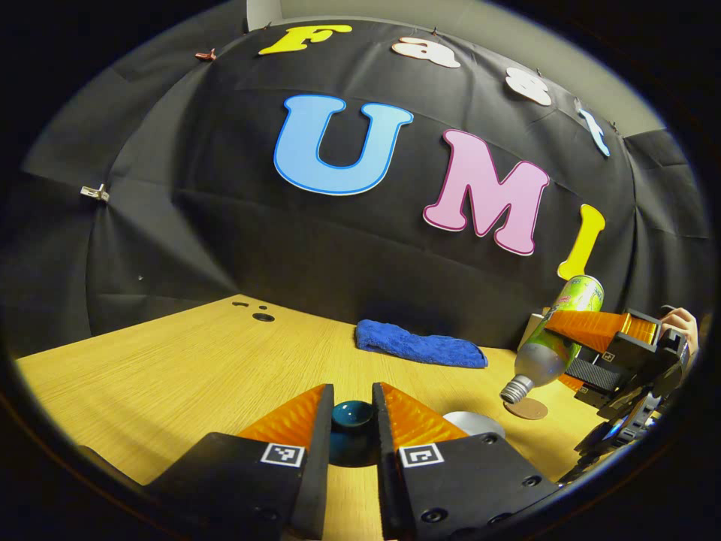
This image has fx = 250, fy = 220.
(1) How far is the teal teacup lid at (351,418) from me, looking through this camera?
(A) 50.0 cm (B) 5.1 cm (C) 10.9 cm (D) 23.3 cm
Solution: (C)
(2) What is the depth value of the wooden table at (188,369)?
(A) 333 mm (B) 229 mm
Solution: (B)
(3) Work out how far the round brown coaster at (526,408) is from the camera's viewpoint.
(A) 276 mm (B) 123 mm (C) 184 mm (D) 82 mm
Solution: (A)
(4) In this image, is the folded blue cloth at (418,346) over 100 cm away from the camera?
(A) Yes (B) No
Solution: (B)
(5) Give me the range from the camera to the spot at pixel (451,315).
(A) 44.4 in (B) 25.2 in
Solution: (B)
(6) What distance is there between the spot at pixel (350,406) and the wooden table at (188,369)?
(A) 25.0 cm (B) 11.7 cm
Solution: (A)
